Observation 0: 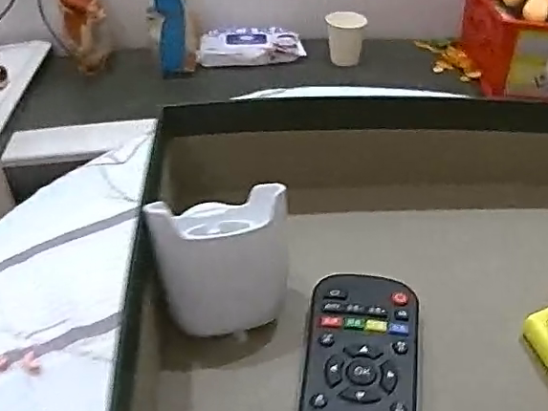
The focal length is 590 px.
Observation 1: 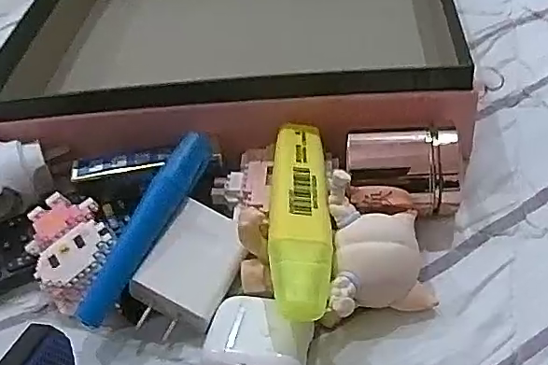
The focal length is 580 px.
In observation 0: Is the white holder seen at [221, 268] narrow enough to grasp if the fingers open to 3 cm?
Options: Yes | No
No
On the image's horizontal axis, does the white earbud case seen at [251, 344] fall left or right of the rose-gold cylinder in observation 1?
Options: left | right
left
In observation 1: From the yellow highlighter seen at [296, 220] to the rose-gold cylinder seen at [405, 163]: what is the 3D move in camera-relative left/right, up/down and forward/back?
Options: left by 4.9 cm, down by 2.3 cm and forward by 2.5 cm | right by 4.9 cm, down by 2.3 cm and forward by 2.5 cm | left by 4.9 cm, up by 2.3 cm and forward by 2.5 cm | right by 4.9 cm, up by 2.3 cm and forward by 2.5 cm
right by 4.9 cm, up by 2.3 cm and forward by 2.5 cm
